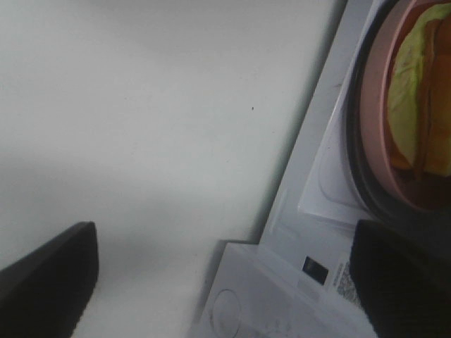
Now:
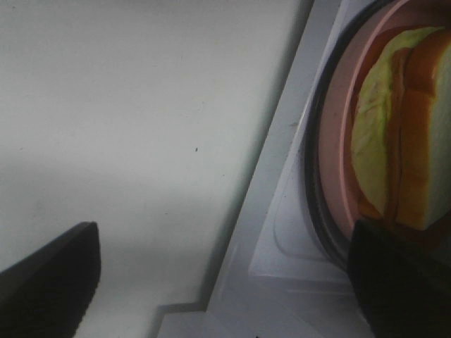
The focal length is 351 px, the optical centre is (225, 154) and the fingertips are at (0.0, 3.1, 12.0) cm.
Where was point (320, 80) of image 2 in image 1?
[362, 46]
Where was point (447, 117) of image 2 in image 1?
out of view
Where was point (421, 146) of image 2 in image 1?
[450, 103]
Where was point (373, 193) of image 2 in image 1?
[405, 146]
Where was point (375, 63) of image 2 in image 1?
[410, 31]
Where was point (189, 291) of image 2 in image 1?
[243, 230]
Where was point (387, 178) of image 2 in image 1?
[419, 133]
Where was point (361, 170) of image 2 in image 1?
[395, 124]
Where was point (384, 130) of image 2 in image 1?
[416, 90]
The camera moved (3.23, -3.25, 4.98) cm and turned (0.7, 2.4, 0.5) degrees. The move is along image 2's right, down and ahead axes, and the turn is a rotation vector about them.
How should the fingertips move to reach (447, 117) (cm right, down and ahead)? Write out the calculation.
Same point in image 1: out of view, so can't triangulate
Depth ≈ 23.9 cm
Right of the camera ≈ 14.9 cm
Down from the camera ≈ -2.5 cm
Offset = (right, down, depth) − fingertips = (14.9, -2.5, 23.9) − (0.0, 3.1, 12.0) = (14.9, -5.6, 11.9) cm
Between the fingers? no
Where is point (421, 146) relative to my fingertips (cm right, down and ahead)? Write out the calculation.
Same point in image 1: (450, 103)
Lens distortion: small
With the camera's turn undone = (450, 103) rotated by (-0.7, -2.4, -0.5) degrees = (429, 107)
Parallax in y = 107 − 146 = -39 px
Pixels from centre = 107 − 154 = -47 px
Depth = (focal length × move down − pixels from centre × move ahead) ÷ parallax = (351 × (-3.25) − (-47) × 4.98) ÷ (-39) = (-1140.75 − (-234.06)) ÷ (-39) = -906.69 ÷ (-39) = 23.2 cm
Right of the camera ≈ 12.8 cm
Down from the camera ≈ -0.5 cm
Offset = (right, down, depth) − fingertips = (12.8, -0.5, 23.2) − (0.0, 3.1, 12.0) = (12.8, -3.6, 11.2) cm
Between the fingers? no
